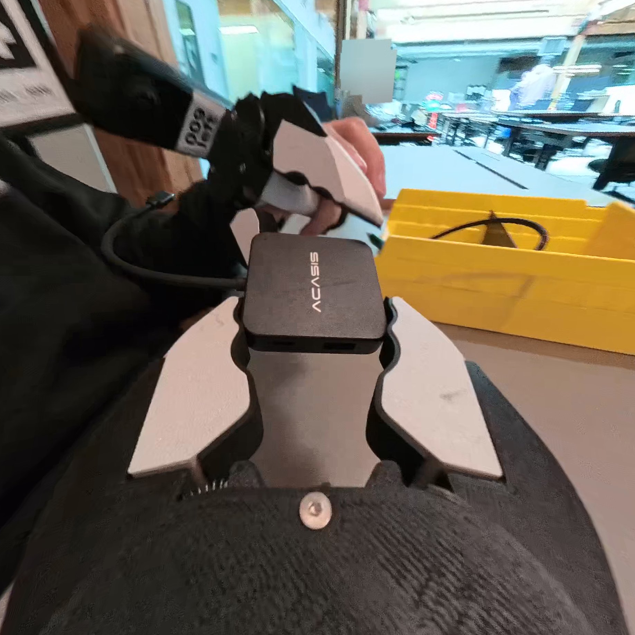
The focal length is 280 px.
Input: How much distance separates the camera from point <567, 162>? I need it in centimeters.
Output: Approximately 387.0 cm.
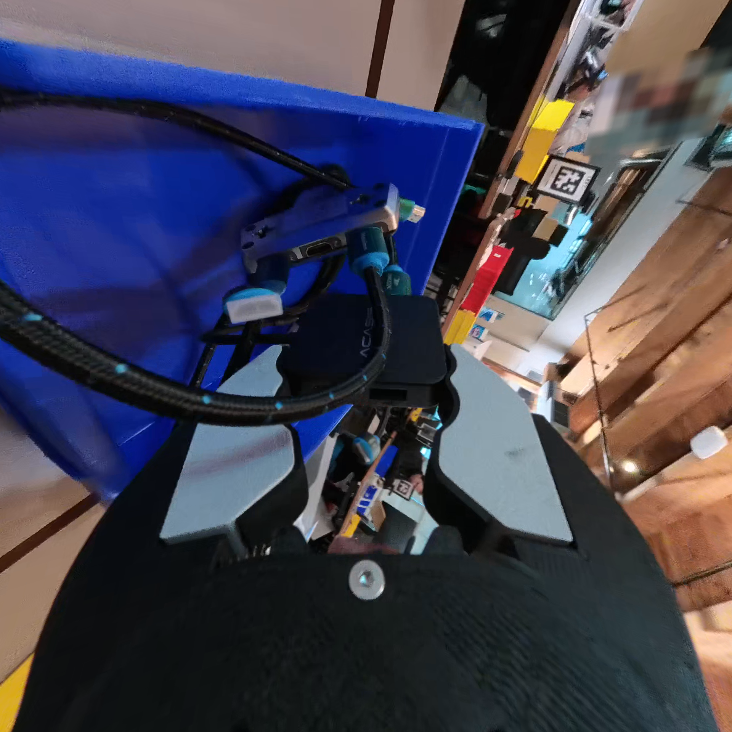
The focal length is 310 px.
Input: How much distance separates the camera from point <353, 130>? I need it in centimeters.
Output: Approximately 25.2 cm.
